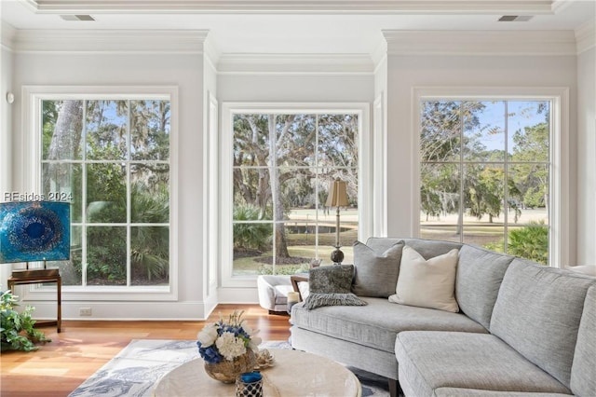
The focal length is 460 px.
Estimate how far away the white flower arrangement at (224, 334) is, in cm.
195.9
